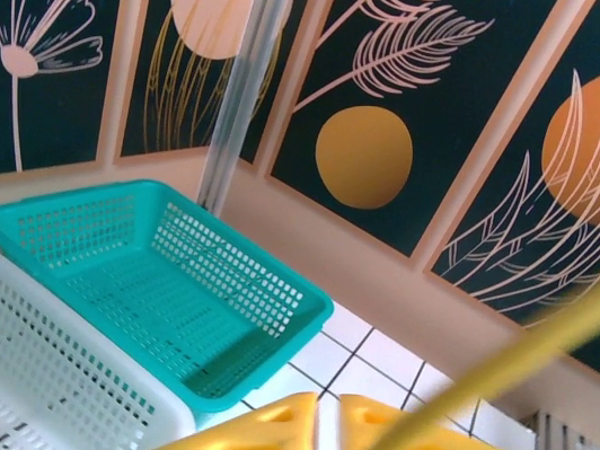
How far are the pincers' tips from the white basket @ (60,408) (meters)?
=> Estimated at 0.420 meters.
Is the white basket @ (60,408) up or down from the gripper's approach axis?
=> It's down in the gripper's frame.
